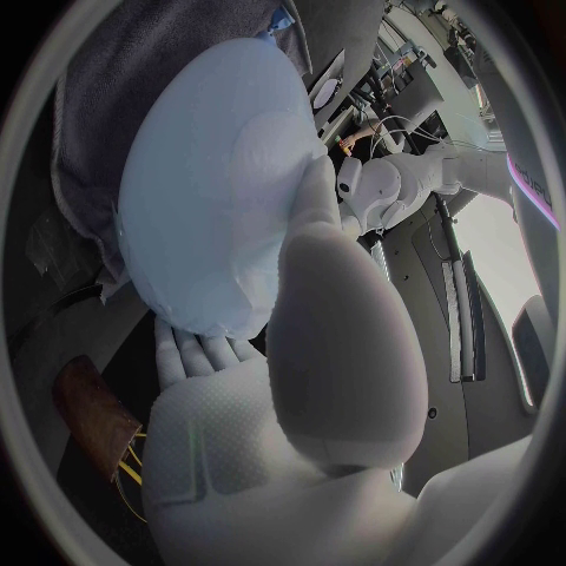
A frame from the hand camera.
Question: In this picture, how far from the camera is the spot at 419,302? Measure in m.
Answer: 1.37

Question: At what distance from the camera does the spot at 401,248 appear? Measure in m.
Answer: 2.00

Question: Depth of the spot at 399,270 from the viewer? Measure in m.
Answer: 1.86

